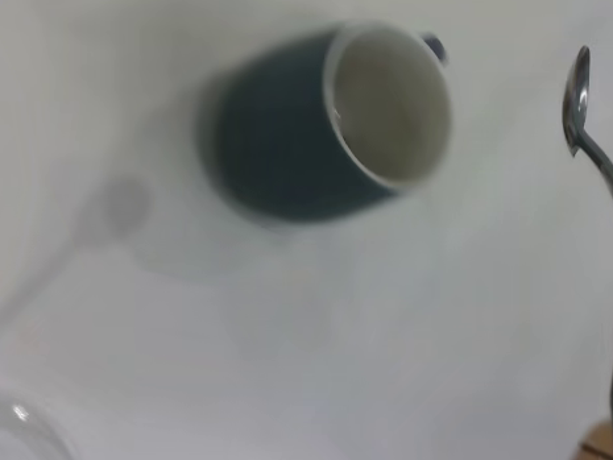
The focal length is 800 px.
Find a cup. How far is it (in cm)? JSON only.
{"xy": [332, 124], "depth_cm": 33.3}
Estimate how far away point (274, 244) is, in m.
0.41
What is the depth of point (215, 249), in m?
0.39
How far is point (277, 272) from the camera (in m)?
0.41
